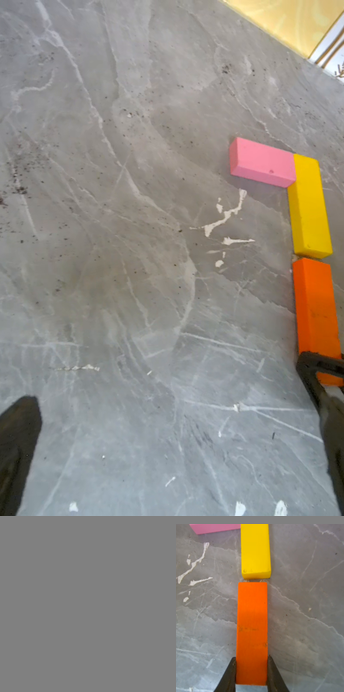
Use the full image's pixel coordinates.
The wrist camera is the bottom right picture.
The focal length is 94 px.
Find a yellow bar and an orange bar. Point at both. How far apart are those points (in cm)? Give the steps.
Yellow bar: at (255, 550), depth ≈ 9.5 cm
Orange bar: at (252, 626), depth ≈ 8.8 cm
Gap in the image plane ≈ 7.0 cm
Depth gap = 9.5 − 8.8 = 0.7 cm
Total distance = √(gap in the image plane² + depth gap²) = √(7.0² + 0.7²) = 7.0 cm
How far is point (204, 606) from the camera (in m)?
0.112
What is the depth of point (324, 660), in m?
0.093
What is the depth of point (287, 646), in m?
0.098
